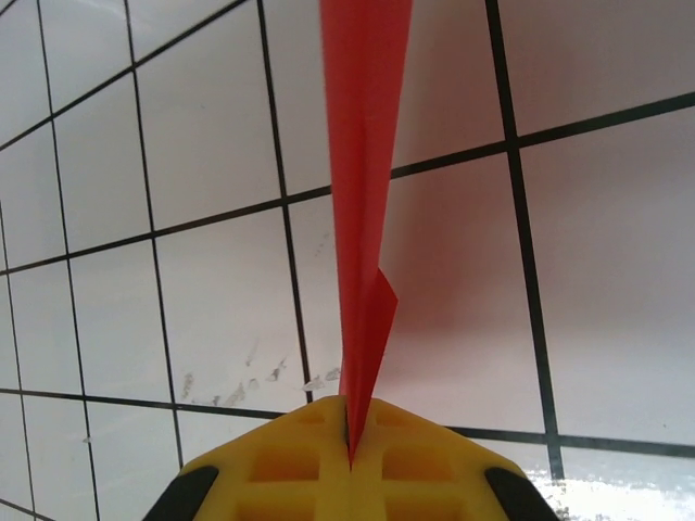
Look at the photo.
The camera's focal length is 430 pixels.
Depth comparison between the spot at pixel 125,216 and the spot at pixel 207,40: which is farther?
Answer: From the camera's viewpoint, the farther of the spot at pixel 125,216 and the spot at pixel 207,40 is the spot at pixel 125,216.
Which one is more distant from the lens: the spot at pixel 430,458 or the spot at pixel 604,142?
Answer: In this photo, of the spot at pixel 430,458 and the spot at pixel 604,142, the more distant one is the spot at pixel 604,142.
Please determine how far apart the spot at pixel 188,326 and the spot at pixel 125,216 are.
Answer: The spot at pixel 188,326 and the spot at pixel 125,216 sit about 8.4cm from each other.
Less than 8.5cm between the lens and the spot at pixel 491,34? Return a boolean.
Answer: False
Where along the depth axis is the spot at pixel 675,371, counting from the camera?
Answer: Looking through the camera, the spot at pixel 675,371 is about 12.4cm away.
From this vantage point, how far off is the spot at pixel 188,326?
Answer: The spot at pixel 188,326 lies at roughly 23.6cm from the camera.
